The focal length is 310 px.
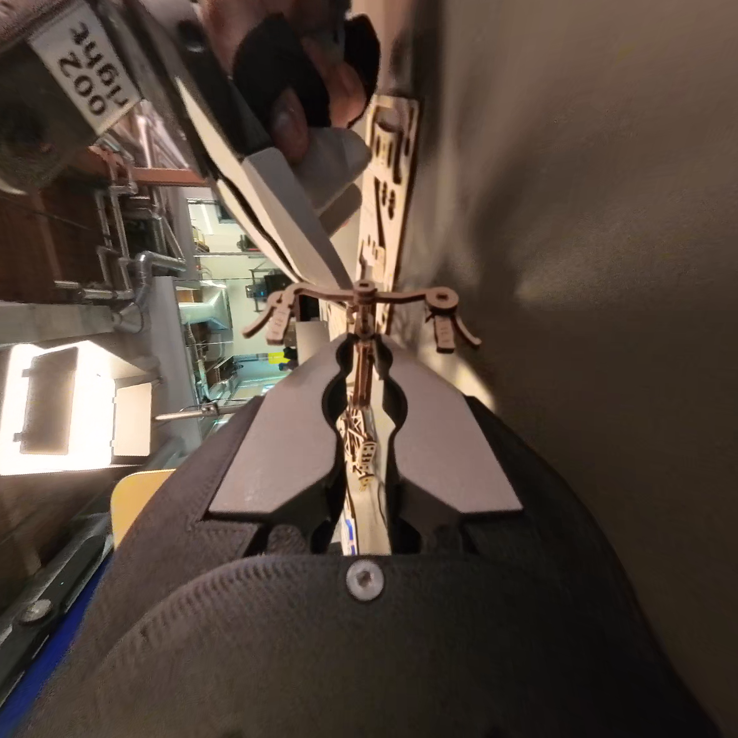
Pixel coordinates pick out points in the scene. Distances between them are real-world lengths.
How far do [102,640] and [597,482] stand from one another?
98mm

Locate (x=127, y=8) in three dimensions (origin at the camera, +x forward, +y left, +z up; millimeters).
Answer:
(112, 88, 131)

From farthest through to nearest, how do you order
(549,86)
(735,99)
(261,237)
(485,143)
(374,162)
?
1. (374,162)
2. (261,237)
3. (485,143)
4. (549,86)
5. (735,99)

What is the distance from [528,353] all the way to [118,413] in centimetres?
91.0

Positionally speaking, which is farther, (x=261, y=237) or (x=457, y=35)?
(x=261, y=237)

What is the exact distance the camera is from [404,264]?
16.8 cm

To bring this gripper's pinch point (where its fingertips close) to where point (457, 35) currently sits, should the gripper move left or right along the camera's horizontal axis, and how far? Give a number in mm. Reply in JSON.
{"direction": "right", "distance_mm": 31}

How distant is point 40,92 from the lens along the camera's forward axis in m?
0.13

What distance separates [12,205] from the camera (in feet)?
9.95

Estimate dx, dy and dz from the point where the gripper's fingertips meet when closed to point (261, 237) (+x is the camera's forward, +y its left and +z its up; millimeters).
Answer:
(6, 55, 52)

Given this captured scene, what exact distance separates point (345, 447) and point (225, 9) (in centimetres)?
29.7

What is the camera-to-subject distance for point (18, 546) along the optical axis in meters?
2.56

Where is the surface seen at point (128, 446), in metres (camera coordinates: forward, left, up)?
(0.716, 0.555, -0.179)

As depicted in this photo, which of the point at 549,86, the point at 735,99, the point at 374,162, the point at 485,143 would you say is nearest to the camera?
the point at 735,99

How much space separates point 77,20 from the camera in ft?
0.41

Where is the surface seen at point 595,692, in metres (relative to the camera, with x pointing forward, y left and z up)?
(0.040, -0.029, -0.041)

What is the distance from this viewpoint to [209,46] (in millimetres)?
106

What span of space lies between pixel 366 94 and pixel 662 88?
15.6cm

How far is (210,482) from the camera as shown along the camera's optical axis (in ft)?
0.23

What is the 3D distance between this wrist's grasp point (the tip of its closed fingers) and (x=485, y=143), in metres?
0.09

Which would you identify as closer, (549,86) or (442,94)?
(549,86)

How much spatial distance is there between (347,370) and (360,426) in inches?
7.26

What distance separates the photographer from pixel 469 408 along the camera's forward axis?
9.2 cm

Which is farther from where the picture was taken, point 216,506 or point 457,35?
point 457,35

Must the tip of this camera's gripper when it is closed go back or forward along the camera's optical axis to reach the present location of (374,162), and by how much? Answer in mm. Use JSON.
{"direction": "forward", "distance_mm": 36}

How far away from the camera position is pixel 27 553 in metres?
2.64

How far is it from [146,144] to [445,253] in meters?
6.04
